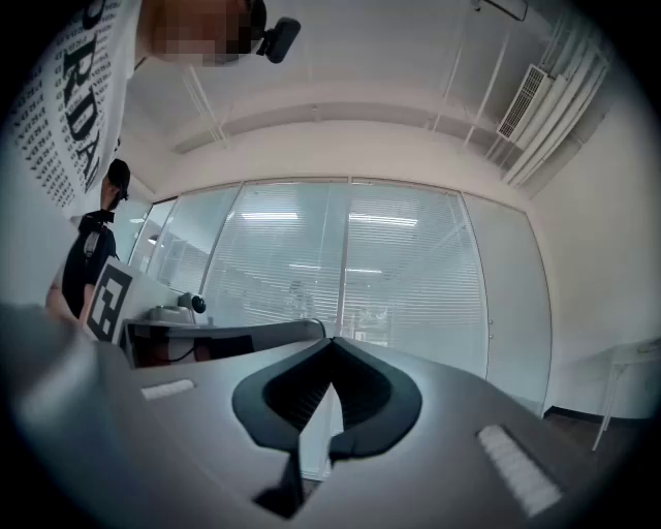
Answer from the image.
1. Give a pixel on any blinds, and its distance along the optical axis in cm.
(403, 279), 88.0 centimetres
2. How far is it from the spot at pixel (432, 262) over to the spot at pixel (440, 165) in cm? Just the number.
98.9
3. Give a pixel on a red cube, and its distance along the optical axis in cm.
not visible
